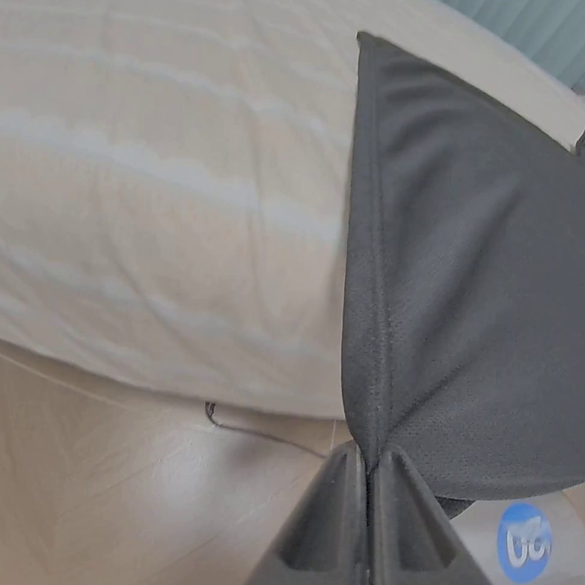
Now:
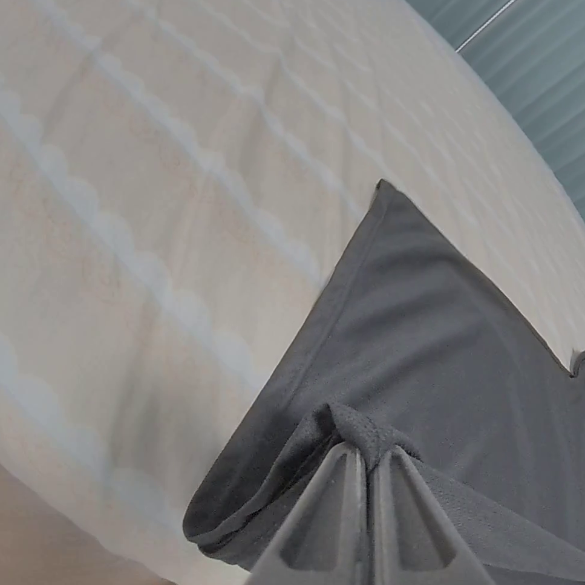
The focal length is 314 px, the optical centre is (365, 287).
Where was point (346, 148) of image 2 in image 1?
[323, 27]
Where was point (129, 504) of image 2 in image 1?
[287, 223]
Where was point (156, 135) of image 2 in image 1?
[192, 37]
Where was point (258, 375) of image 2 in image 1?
[343, 136]
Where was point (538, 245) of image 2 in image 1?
[507, 79]
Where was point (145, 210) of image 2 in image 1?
[213, 68]
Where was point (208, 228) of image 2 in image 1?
[262, 71]
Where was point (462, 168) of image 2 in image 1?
[415, 33]
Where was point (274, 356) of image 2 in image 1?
[347, 127]
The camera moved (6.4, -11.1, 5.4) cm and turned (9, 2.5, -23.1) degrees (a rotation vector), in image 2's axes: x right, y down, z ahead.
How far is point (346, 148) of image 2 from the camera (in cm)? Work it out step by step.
Match in image 1: (323, 27)
Lens distortion: too large to triangulate
Depth ≈ 26.9 cm
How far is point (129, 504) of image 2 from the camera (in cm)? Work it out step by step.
Match in image 1: (287, 223)
Lens distortion: too large to triangulate
Depth ≈ 9.3 cm
